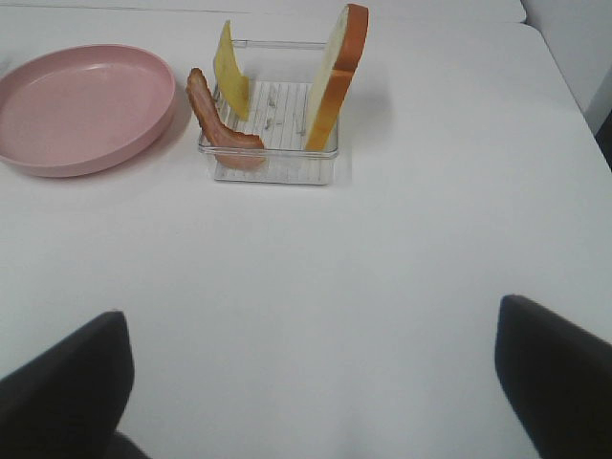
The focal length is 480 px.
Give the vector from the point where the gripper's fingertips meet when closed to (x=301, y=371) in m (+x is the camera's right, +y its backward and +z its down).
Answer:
(-0.003, -0.236, 0.087)

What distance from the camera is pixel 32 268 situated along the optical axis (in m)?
0.415

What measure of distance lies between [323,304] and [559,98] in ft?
1.302

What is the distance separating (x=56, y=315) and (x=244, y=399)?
0.169m

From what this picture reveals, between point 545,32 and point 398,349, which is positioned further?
point 545,32

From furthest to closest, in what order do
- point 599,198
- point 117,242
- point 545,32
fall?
point 545,32
point 599,198
point 117,242

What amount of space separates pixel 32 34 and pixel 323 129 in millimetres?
458

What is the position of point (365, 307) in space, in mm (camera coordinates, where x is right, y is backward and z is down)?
(49, -391, 78)

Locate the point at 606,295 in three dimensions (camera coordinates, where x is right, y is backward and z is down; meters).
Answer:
(0.250, -0.401, 0.070)

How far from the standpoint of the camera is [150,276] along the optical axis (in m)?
0.410

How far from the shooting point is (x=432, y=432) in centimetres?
33.0

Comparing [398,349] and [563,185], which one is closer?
[398,349]

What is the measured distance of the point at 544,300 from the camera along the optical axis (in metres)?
0.397

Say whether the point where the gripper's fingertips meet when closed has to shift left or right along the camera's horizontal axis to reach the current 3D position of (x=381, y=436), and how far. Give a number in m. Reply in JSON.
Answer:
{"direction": "right", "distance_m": 0.051}

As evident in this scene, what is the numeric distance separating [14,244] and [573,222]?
1.674 ft

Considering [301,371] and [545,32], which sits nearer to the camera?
[301,371]

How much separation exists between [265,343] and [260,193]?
158mm

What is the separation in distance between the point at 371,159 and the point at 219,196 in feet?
0.536

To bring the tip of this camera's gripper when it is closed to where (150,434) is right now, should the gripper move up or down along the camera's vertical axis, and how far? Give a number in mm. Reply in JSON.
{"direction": "down", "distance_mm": 120}

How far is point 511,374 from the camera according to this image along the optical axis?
0.112 metres

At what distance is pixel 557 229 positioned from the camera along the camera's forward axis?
445 mm

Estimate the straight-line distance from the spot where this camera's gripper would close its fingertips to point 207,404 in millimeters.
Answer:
255

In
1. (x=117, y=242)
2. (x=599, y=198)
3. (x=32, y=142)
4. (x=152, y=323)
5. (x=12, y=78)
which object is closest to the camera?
(x=152, y=323)

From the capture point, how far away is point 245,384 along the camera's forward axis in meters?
0.351

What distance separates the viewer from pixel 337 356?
364mm

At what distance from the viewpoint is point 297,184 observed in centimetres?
47.9

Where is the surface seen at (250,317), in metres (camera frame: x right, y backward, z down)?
(-0.045, -0.385, 0.085)
